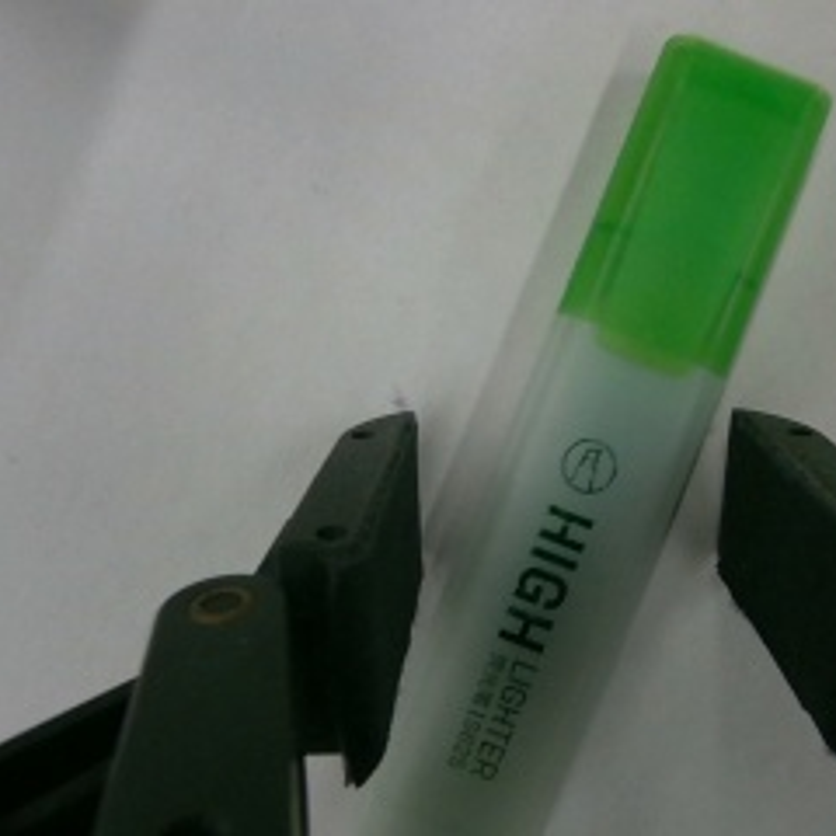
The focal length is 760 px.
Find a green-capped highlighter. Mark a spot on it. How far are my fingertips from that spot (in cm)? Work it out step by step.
Where the fingertips would meet: pixel (576, 468), depth: about 11.4 cm
Green-capped highlighter: pixel (520, 635), depth: about 10.0 cm
Ahead = object depth - fingertip depth = 10.0 - 11.4 = -1.4 cm
Right of the fingertips: about -0.8 cm
Down from the fingertips: about 2.1 cm
Straight-line distance = sqrt(ahead^2 + right^2 + down^2) = sqrt((-1.4)^2 + (-0.8)^2 + 2.1^2) = 2.6 cm
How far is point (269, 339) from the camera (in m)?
0.115
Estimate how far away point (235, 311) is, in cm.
11.5
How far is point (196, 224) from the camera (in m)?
0.115
